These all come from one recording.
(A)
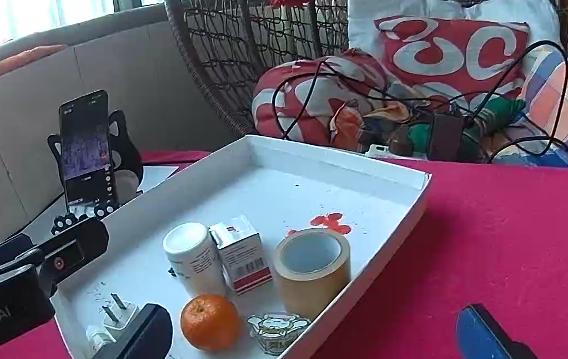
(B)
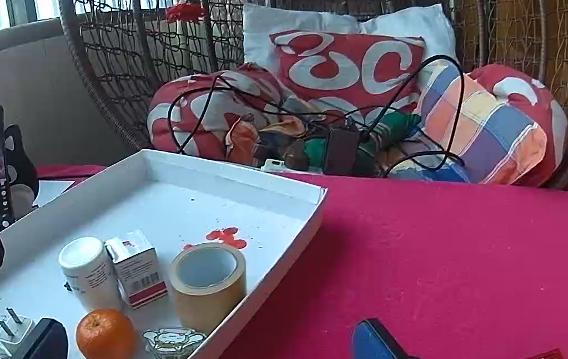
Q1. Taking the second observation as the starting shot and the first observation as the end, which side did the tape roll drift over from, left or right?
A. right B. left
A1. B

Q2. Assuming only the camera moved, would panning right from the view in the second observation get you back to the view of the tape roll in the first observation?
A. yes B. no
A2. B

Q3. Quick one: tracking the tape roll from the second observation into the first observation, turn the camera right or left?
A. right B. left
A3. A

